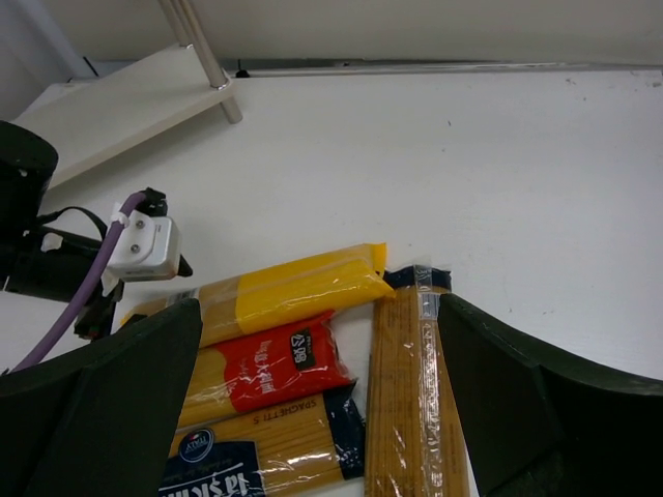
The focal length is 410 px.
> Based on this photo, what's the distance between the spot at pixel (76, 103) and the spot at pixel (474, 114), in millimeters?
619 mm
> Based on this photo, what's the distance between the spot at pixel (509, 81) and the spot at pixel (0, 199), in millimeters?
609 mm
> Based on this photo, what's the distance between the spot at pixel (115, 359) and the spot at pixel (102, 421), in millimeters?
13 mm
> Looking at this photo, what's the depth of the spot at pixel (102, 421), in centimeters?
8.5 cm
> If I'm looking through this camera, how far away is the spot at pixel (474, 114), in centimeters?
55.9 cm
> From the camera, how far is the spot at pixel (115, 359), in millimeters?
90 mm
